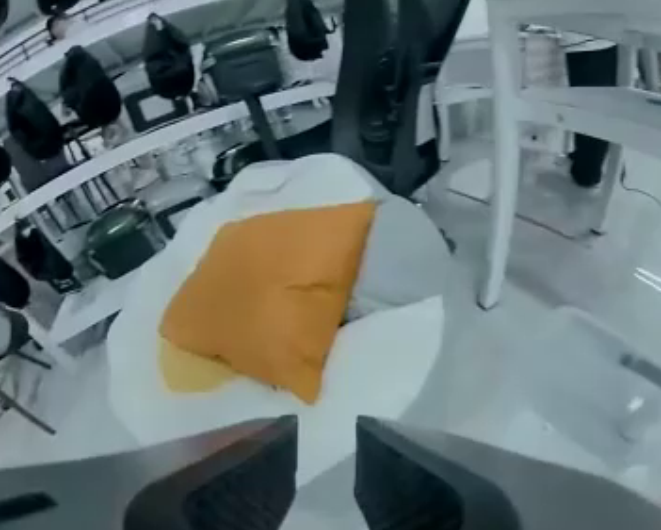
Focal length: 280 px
Please estimate how far pixel (x=347, y=351) lies from pixel (x=202, y=295). Measure in m.
Answer: 0.345m.
What depth would a depth sensor at the camera report for pixel (x=464, y=119)? Measure in m.
Answer: 2.171m.
How far does pixel (x=475, y=381) lie from the point of view of this shot? Measure in m.
Answer: 0.606m.
Can you measure pixel (x=123, y=259) to pixel (x=579, y=187)? Measure in m.
Answer: 2.235m.
When you look at this picture and think about how far things are from the camera, which would you say is nearer, pixel (x=579, y=187) or pixel (x=202, y=295)?
Answer: Pixel (x=202, y=295).
Let me know the depth of pixel (x=123, y=259). Measure in m.
Answer: 1.047m.
